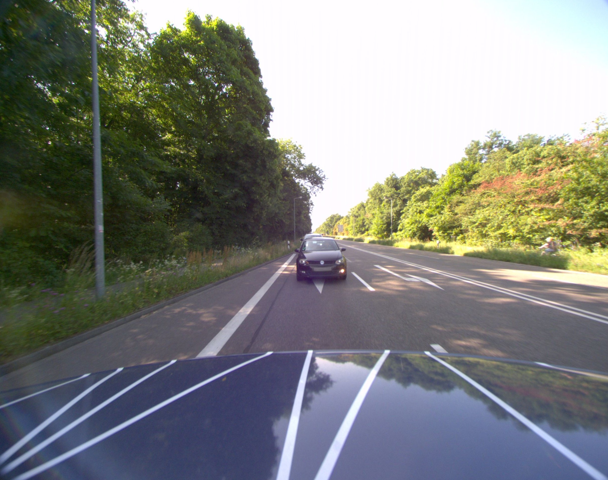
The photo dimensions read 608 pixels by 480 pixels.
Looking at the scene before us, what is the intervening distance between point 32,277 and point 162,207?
5552 millimetres

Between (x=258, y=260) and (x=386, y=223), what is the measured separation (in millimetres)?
42958

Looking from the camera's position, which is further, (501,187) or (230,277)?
(501,187)

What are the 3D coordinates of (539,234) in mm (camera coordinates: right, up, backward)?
(18028, 468, -16922)

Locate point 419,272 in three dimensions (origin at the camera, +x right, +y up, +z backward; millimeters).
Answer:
(4727, -1330, -9195)

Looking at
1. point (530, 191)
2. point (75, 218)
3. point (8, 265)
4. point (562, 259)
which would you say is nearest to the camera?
point (8, 265)

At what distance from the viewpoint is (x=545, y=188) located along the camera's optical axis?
15.6 metres

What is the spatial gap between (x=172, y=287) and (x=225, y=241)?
38.5ft

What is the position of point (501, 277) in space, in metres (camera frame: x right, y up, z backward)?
(7.48, -1.42, -8.44)

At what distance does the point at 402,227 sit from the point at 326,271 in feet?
120

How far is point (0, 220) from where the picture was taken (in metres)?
5.82

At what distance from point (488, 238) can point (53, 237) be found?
1122 inches

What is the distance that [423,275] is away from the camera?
28.1 ft

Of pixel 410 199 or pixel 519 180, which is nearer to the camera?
pixel 519 180

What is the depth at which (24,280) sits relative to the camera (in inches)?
252

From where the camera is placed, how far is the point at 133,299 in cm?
512

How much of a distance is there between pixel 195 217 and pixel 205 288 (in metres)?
10.5

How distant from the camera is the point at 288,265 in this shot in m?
12.6

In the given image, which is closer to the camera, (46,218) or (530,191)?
(46,218)

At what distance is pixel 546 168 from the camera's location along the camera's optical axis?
17.4 meters

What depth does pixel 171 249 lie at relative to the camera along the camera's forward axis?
11.8m

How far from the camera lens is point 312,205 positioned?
6990 centimetres

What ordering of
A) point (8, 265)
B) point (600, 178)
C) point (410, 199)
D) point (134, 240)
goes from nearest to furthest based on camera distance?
1. point (8, 265)
2. point (134, 240)
3. point (600, 178)
4. point (410, 199)
